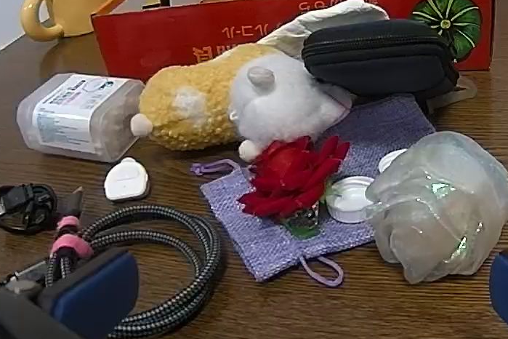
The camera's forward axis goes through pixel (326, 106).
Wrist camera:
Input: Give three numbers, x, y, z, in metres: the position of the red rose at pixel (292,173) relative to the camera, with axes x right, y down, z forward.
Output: (-0.011, 0.023, 0.258)
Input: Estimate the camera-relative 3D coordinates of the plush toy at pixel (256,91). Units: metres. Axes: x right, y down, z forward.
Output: (-0.030, -0.018, 0.278)
